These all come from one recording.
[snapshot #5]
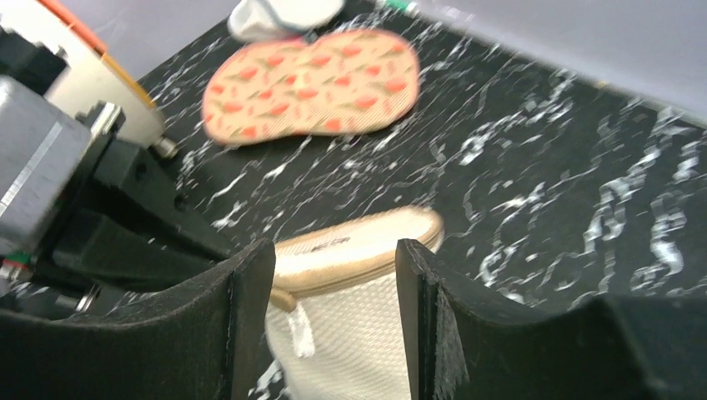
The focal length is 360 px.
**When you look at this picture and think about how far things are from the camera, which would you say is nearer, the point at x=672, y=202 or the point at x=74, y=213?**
point at x=74, y=213

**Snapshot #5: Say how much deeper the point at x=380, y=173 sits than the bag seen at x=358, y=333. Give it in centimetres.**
25

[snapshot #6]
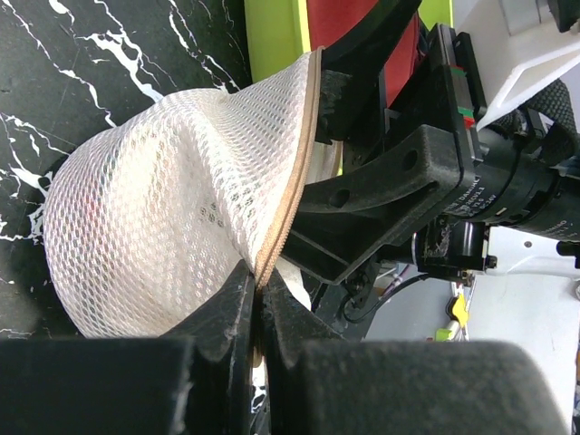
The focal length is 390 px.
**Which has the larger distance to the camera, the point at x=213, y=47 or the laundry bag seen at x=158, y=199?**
point at x=213, y=47

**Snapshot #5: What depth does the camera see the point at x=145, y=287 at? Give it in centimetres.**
19

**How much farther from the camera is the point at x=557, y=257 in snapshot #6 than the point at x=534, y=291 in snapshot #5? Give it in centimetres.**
7

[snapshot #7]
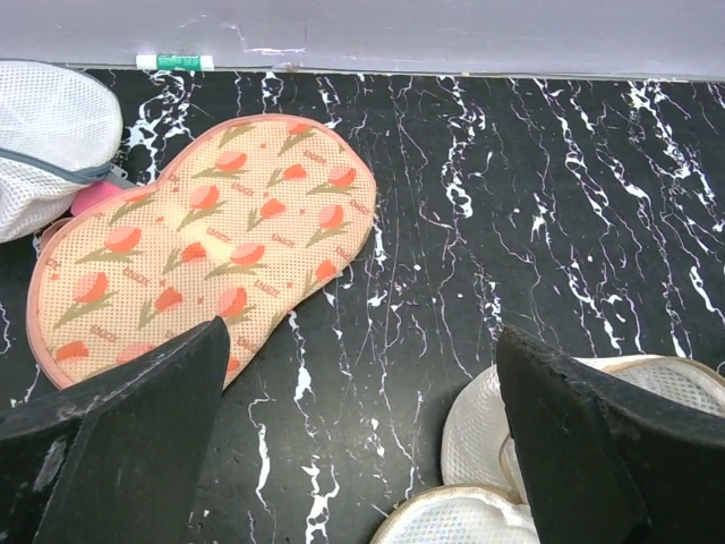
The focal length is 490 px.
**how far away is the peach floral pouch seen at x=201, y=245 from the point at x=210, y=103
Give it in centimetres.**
19

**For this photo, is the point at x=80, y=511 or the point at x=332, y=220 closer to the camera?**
point at x=80, y=511

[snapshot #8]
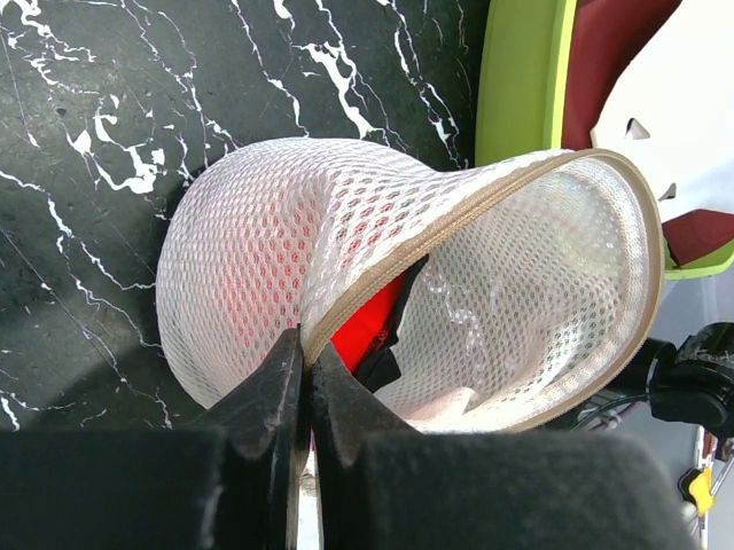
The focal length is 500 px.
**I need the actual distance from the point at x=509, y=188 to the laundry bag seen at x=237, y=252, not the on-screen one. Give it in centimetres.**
9

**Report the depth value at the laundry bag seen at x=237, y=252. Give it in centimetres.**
17

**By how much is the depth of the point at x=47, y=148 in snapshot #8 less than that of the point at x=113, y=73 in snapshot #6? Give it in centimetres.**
5

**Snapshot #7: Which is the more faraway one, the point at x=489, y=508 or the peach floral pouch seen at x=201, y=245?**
peach floral pouch seen at x=201, y=245

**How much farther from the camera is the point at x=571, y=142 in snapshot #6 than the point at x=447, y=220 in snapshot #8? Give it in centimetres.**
6

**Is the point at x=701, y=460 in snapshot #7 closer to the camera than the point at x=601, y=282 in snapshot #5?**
Yes

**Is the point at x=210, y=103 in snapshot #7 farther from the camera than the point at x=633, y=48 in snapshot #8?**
Yes

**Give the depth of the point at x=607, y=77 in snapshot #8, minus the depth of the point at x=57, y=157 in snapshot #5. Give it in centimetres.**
24

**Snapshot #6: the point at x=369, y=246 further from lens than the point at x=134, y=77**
No

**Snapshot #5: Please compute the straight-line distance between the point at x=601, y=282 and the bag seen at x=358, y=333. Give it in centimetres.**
27

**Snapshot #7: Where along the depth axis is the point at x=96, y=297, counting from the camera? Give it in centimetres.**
39

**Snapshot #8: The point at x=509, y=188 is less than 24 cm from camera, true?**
Yes

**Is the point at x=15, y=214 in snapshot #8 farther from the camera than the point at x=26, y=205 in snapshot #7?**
No

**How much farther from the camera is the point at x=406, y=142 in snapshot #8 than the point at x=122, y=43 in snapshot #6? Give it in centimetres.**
8

